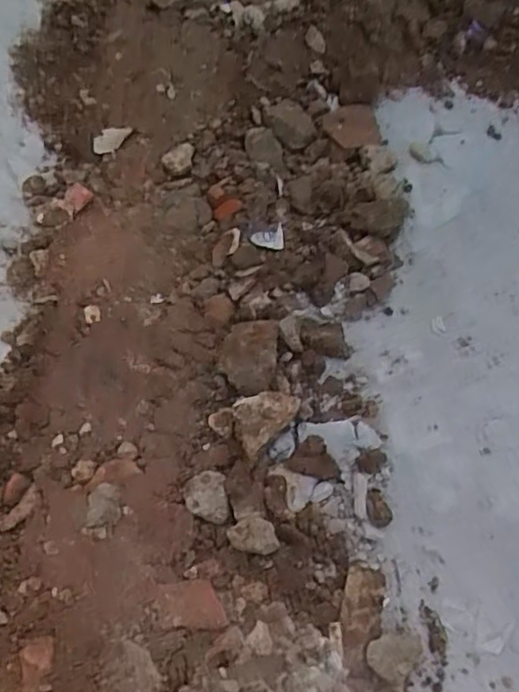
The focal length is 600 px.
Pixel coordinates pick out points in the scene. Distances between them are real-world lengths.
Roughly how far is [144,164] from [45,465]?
2.333 feet

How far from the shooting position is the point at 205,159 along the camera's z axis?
139.7 centimetres

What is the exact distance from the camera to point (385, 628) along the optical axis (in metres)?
0.998

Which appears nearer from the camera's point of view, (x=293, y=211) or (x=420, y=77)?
(x=293, y=211)

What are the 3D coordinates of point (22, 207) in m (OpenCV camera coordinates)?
(-0.519, -0.303, 1.316)

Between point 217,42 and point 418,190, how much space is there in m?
0.662

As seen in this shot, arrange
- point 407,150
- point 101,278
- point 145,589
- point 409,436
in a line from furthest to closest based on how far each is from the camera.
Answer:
1. point 407,150
2. point 101,278
3. point 409,436
4. point 145,589

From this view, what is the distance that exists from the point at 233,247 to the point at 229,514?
55.7 cm

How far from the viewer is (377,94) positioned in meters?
1.491

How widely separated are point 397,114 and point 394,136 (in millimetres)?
73

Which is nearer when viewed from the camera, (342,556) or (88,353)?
(342,556)

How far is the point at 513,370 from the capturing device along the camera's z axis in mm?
1199

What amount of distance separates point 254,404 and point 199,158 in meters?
0.630

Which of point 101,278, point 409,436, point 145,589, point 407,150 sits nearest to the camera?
point 145,589

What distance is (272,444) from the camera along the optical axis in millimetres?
1123

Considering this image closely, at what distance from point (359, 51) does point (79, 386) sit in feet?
3.599

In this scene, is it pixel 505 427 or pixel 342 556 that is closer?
pixel 342 556

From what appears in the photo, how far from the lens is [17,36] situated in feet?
4.855

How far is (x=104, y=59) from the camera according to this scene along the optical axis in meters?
1.472

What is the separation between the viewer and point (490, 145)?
1.429 metres

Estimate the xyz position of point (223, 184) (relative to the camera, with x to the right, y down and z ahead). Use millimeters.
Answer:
(-81, -360, 1346)

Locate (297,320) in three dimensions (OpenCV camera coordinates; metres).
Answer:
(0.075, -0.051, 1.204)

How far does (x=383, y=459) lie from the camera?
1106mm
